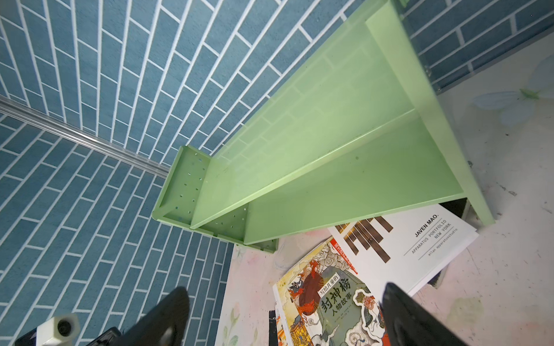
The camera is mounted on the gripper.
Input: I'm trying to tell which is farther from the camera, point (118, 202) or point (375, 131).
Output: Point (118, 202).
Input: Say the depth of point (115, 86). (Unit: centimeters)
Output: 53.5 cm.
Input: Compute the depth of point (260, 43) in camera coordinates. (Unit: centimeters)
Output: 41.9 cm.
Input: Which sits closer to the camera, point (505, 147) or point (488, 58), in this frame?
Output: Point (505, 147).
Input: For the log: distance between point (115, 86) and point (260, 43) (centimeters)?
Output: 40.6 cm.
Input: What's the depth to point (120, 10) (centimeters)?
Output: 39.8 cm.
